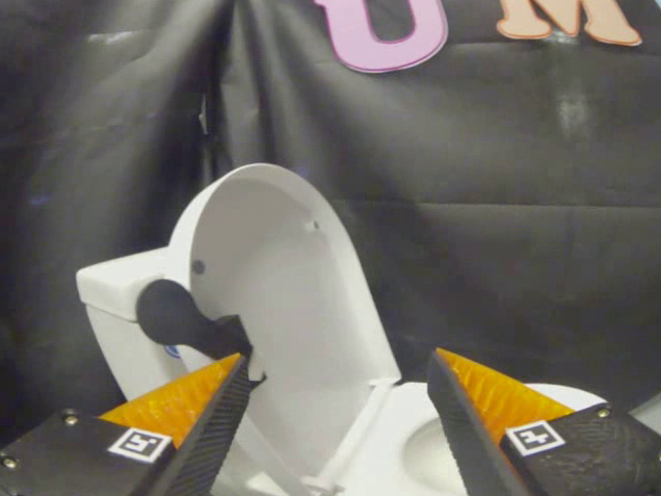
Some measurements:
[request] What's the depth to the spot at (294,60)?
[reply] Approximately 62.5 cm.
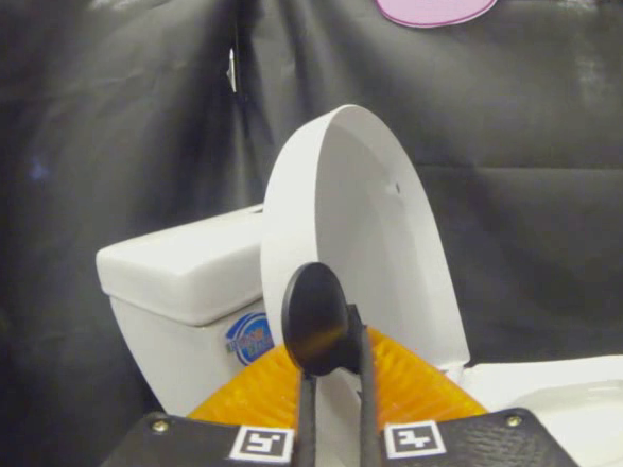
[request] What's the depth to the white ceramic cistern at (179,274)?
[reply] Approximately 15.8 cm.
